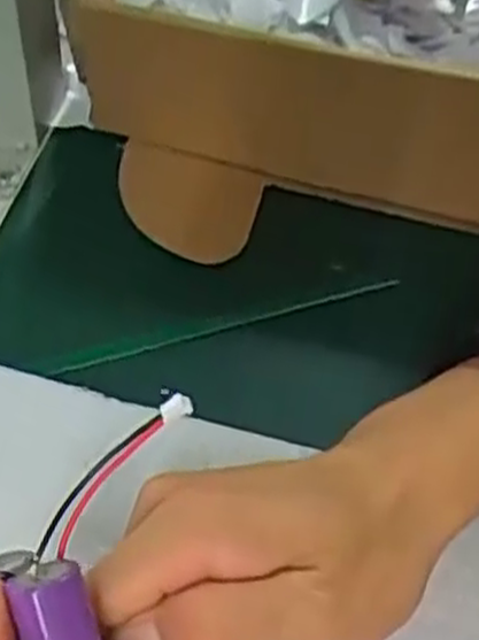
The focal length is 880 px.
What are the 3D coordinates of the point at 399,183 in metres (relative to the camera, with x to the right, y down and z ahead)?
(0.067, -0.057, 0.388)

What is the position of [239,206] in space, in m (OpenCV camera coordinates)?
(-0.001, -0.053, 0.427)

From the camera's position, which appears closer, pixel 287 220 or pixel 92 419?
pixel 92 419

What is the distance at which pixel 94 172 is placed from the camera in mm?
405

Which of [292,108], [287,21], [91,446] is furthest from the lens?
[287,21]

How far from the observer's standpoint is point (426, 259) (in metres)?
0.39

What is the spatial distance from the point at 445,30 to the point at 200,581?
12.68 inches

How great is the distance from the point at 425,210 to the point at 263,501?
0.675 ft

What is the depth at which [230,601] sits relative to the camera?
20.9 centimetres

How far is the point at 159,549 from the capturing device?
8.53 inches

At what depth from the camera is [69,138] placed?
16.48 inches

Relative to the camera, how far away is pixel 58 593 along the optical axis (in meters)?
0.20

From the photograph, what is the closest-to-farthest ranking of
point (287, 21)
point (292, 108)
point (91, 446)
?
point (91, 446), point (292, 108), point (287, 21)

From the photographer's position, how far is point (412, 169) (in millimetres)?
381

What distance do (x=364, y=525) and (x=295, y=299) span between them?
0.15 metres

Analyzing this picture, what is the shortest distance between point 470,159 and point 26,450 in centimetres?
21.1

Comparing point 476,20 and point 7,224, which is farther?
point 476,20

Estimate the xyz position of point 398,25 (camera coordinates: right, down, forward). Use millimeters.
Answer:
(73, -136, 435)

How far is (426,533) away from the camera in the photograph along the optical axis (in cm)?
24.6

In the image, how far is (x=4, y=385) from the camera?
31.7 centimetres

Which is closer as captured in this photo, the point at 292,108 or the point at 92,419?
the point at 92,419

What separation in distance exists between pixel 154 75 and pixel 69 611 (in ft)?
0.81

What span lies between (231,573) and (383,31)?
30.2cm
